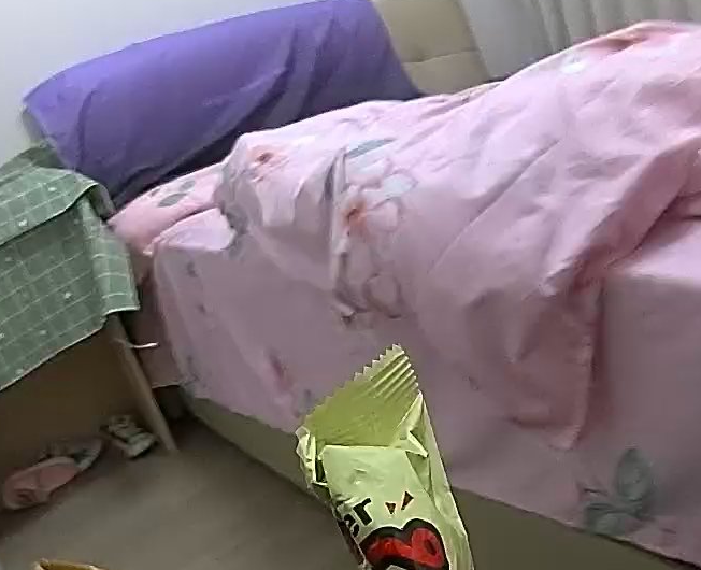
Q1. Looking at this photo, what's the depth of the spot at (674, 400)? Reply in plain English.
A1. That's 0.437 m.

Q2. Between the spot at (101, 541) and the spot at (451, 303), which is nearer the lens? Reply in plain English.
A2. It's the spot at (451, 303).

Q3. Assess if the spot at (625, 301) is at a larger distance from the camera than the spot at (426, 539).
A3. yes

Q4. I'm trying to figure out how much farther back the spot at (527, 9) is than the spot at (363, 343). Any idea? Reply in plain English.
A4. Roughly 1.753 m.

